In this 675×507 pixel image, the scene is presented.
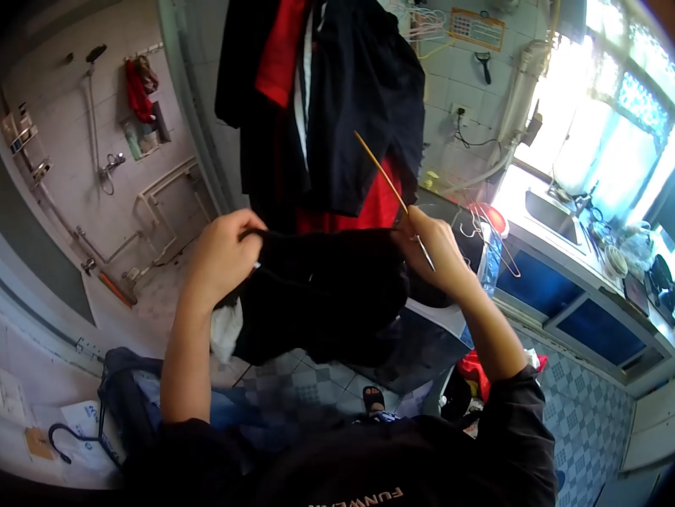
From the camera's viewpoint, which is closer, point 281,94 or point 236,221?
point 236,221

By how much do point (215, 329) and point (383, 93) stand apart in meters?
0.46

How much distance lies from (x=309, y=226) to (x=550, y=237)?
1332 mm

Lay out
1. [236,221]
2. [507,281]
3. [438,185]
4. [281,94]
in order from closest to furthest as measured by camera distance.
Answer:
1. [236,221]
2. [281,94]
3. [438,185]
4. [507,281]

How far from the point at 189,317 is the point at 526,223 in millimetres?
1450

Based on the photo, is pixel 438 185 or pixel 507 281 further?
pixel 507 281

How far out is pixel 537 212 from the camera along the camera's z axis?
3.698ft

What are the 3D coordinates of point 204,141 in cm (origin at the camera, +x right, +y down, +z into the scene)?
(-30.7, -26.4, 50.8)

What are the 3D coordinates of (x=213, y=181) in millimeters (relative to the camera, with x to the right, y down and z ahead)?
(-316, -187, 596)

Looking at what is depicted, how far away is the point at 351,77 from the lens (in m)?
0.33

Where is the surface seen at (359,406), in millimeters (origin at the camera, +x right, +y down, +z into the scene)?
(121, 803, 1201)

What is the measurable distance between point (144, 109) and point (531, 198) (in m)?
2.39

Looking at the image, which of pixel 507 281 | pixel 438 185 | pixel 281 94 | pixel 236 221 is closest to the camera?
pixel 236 221

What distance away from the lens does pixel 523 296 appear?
1344 mm

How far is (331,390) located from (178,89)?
4.691 feet

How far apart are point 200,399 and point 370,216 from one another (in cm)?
44.3

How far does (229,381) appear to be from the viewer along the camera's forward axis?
129.0cm

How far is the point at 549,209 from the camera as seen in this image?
1.13 metres

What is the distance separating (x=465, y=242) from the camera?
2.613ft

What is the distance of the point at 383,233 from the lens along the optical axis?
0.35m

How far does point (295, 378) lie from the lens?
128.2 centimetres

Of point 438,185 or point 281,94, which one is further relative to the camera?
point 438,185

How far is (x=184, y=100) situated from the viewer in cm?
42.1
